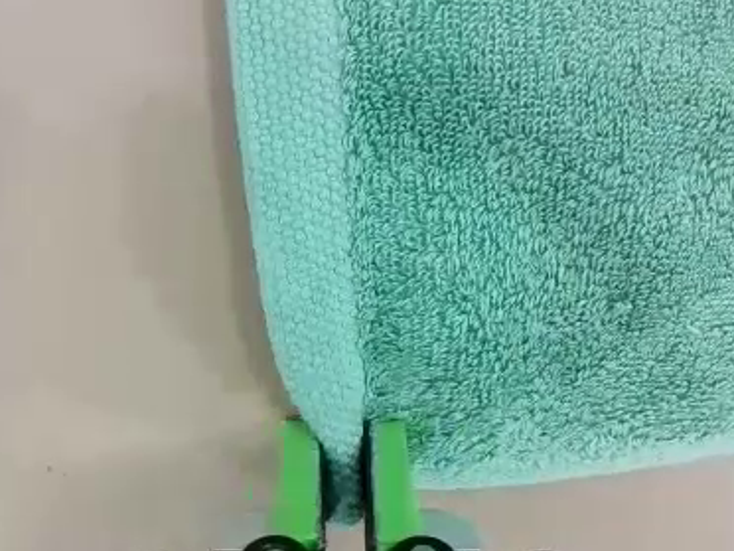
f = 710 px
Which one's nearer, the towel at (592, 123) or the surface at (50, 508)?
The towel at (592, 123), it seems.

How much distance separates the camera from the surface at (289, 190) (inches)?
That's 5.0 in.

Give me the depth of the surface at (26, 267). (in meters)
0.134 m, roughly.

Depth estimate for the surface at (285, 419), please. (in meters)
It's roughly 0.141 m from the lens.

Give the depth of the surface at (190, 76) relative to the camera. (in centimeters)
Somewhere near 12.5 cm.

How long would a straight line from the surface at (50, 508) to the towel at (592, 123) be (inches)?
About 5.9 in, straight-line.

